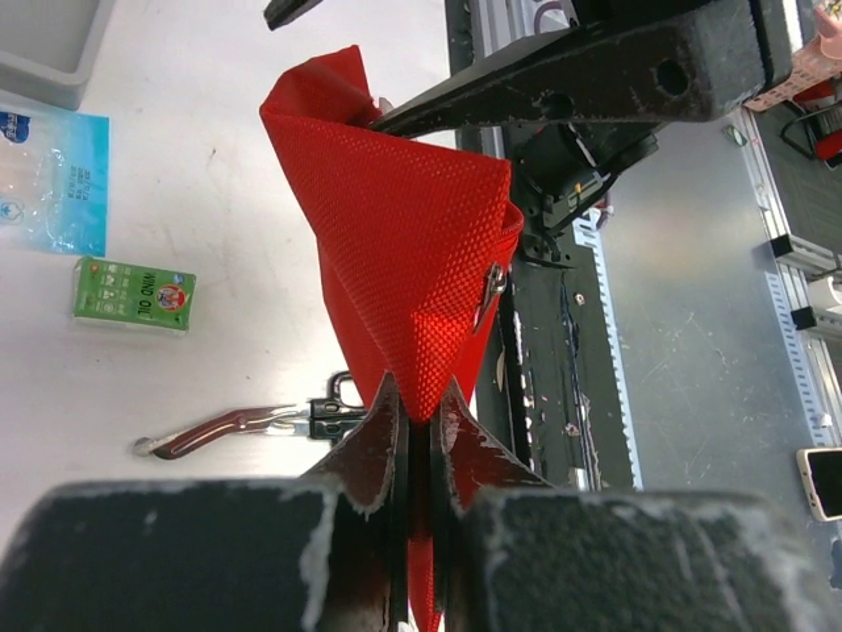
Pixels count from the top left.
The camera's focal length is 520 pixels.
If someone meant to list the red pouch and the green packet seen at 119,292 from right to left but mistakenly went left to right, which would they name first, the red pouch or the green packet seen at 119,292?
the green packet

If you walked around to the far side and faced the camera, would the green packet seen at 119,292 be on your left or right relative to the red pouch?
right

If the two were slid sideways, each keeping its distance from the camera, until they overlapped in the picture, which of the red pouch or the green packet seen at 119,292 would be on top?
the red pouch

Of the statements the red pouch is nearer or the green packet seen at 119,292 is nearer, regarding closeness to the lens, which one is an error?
the green packet is nearer

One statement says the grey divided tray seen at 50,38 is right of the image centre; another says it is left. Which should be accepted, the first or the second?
the second

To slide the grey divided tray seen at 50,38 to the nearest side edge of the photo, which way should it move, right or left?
left

